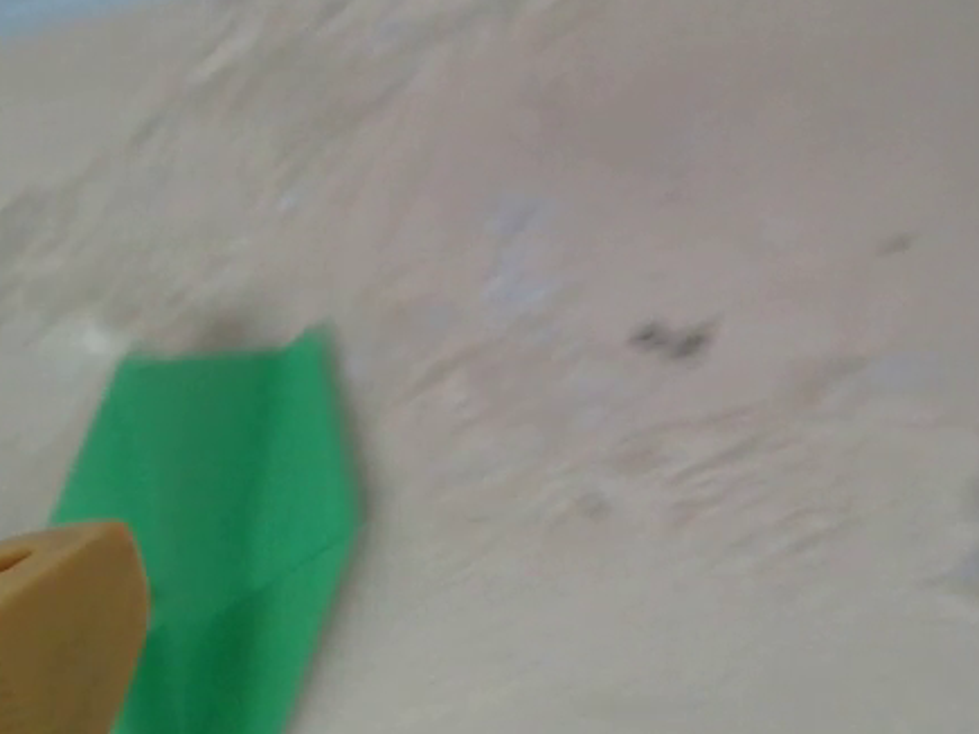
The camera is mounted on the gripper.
**Question:** Where is the plane at [219, 566] left-right relative to the gripper fingers, and how far?
**Answer:** To line the gripper up with the plane at [219, 566], it needs to move 139 mm left.

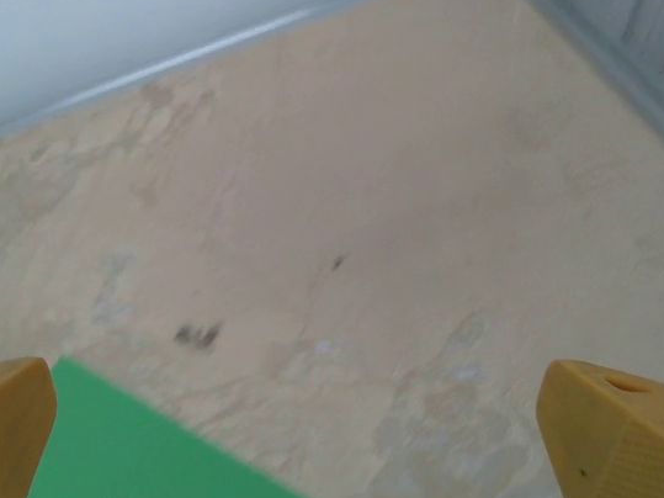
**Question:** Where is the sheet at [134, 456] left-right relative to the gripper fingers, and how far?
**Answer:** To line the gripper up with the sheet at [134, 456], it needs to move 92 mm left.

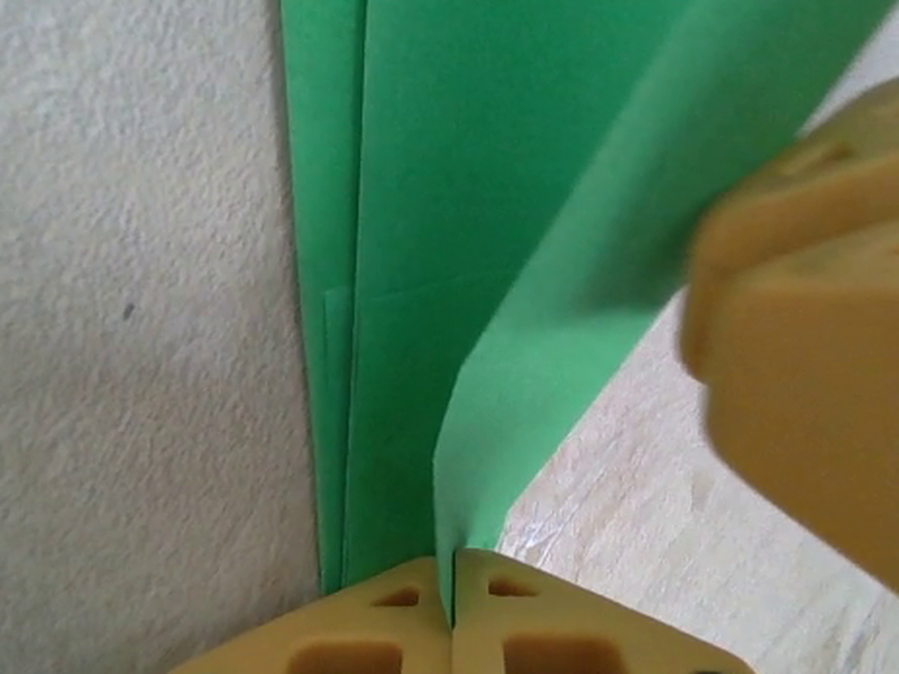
**Question:** Where is the thin bright green paper sheet at [510, 142] left-right relative to the gripper fingers, and how far?
**Answer:** To line the gripper up with the thin bright green paper sheet at [510, 142], it needs to move 6 mm right.

